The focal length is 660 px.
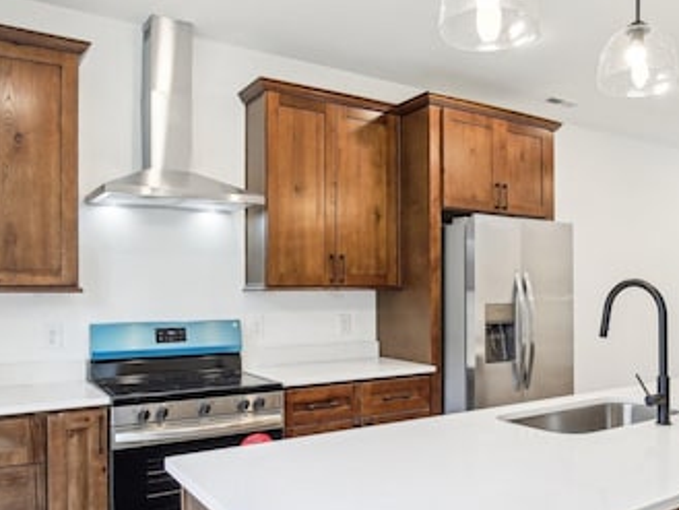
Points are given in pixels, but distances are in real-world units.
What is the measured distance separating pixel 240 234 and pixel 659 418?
238 cm

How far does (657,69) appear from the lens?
1.98 m

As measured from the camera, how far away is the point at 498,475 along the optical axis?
1.43 meters

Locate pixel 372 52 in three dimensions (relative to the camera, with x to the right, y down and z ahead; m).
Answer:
(0.20, -1.12, 3.71)

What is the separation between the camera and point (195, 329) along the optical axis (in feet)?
11.3

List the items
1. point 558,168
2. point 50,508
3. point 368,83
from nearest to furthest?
point 50,508 < point 368,83 < point 558,168

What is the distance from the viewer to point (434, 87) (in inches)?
169

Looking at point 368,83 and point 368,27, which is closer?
point 368,27

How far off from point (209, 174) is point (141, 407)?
1334 millimetres

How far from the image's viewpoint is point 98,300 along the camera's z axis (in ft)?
10.8

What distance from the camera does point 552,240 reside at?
3899mm

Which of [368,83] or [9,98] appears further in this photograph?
[368,83]

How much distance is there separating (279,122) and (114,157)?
0.82m

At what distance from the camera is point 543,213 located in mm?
4097

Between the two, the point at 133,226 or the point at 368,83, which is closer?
the point at 133,226

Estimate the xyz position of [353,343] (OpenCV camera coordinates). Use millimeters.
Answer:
(98, 536, 3988)

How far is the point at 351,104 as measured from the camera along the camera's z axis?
3721mm

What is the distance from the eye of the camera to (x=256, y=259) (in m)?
3.55

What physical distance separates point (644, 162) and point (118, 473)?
486cm

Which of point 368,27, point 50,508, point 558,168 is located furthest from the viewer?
point 558,168

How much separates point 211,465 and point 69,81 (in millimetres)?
2046

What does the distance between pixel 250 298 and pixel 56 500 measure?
1.39 meters

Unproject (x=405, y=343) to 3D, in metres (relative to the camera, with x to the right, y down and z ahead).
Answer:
(0.39, 0.52, 3.81)
